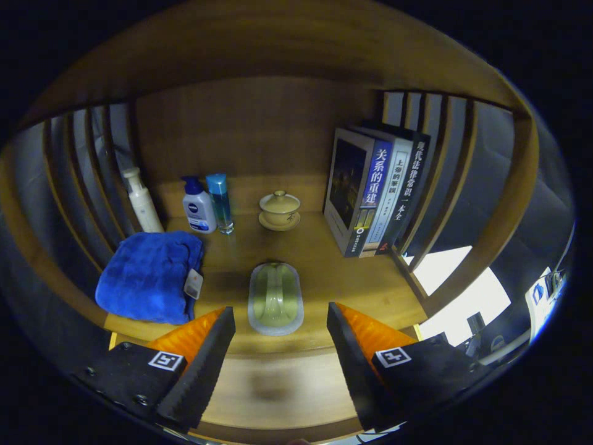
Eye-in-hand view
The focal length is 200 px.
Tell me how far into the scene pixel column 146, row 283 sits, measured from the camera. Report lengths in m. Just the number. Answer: 0.216
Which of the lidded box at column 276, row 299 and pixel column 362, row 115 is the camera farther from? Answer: pixel column 362, row 115
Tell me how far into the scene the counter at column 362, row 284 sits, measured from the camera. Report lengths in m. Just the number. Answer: 0.319
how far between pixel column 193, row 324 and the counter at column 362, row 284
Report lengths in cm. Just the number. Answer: 28.5
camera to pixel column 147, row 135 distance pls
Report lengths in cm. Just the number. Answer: 31.3
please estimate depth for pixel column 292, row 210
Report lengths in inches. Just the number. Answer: 15.8
